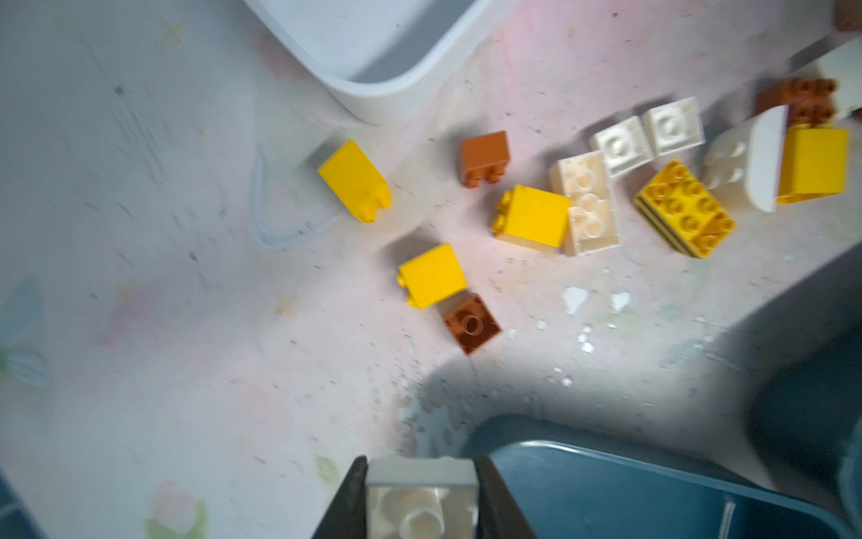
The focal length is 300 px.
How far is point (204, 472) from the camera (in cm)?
25.7
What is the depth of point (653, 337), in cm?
23.8
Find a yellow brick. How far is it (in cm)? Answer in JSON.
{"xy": [348, 171], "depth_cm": 20.8}
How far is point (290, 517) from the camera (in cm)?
25.7
